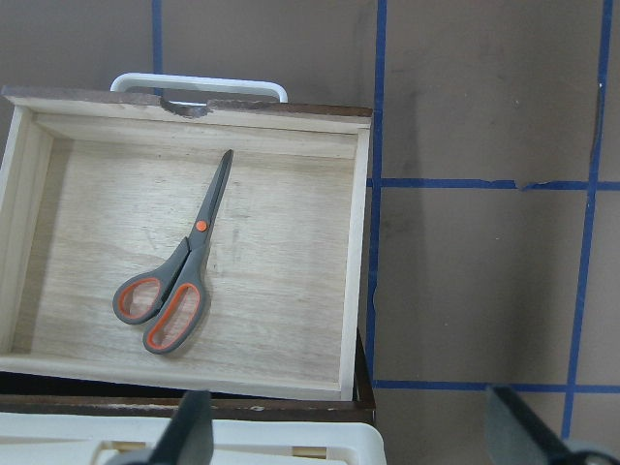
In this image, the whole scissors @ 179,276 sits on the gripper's left.
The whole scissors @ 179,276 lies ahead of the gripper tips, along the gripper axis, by 251 millimetres.
